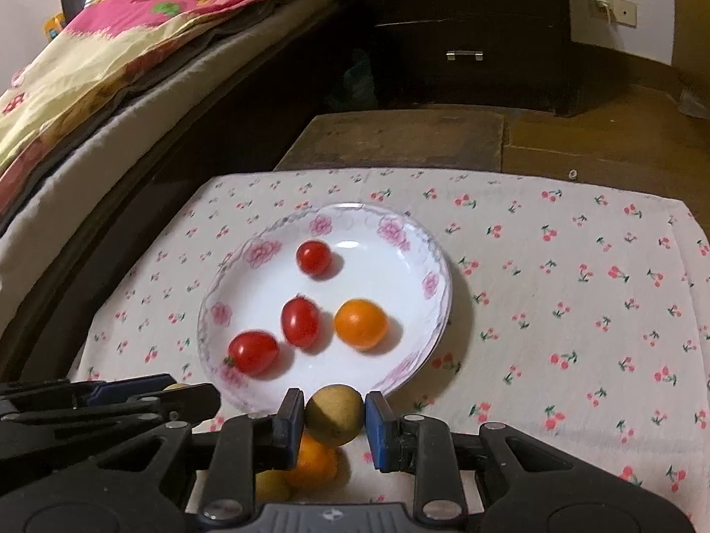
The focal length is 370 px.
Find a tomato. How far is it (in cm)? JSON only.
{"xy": [254, 349], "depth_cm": 24.5}
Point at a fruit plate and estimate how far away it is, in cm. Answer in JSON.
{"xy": [388, 261], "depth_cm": 28.5}
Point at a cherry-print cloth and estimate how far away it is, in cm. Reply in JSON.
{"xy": [588, 329], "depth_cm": 21.2}
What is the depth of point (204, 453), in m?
0.09
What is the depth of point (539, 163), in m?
0.68
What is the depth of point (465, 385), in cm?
22.2
